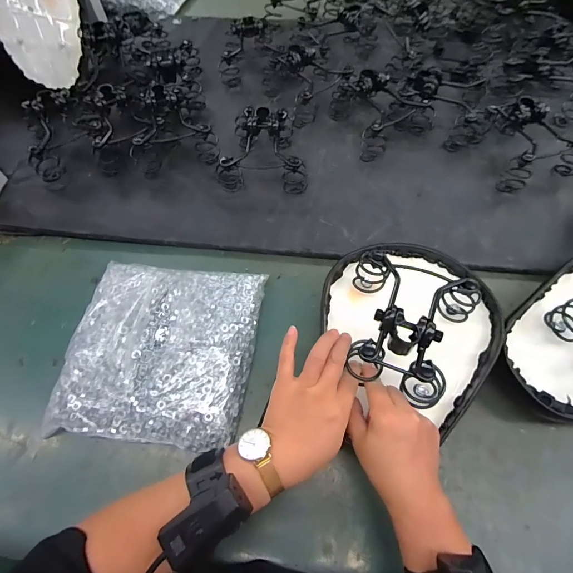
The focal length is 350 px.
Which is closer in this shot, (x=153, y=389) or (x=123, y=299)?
(x=153, y=389)

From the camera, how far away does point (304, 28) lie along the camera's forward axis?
771mm

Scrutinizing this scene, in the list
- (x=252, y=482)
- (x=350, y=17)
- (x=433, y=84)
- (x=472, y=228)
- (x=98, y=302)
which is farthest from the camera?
(x=350, y=17)

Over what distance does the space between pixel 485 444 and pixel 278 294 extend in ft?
1.100

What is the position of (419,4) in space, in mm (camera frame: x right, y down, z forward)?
(266, -564, 708)

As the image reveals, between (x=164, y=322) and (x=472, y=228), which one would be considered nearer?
(x=164, y=322)

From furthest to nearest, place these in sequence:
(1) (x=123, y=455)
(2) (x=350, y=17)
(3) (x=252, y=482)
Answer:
(2) (x=350, y=17), (1) (x=123, y=455), (3) (x=252, y=482)

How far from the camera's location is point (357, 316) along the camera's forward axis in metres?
0.473

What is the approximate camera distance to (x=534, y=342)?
0.449 metres

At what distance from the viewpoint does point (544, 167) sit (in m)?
0.630

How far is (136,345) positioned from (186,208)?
254 mm

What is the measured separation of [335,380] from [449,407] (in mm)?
144

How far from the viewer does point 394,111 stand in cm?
67.2

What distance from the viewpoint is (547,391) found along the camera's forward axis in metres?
0.419

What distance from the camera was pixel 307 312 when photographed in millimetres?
531

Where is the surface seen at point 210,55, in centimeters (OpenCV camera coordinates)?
(-16.9, -51.1, 78.4)

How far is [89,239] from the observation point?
59.2cm

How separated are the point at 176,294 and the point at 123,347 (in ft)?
0.327

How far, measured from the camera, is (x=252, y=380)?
1.591 ft

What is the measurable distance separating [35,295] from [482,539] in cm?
68.8

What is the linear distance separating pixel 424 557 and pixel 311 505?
139mm

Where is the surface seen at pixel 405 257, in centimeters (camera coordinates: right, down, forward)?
(17.4, -4.2, 51.6)

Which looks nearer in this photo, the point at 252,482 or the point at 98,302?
the point at 252,482
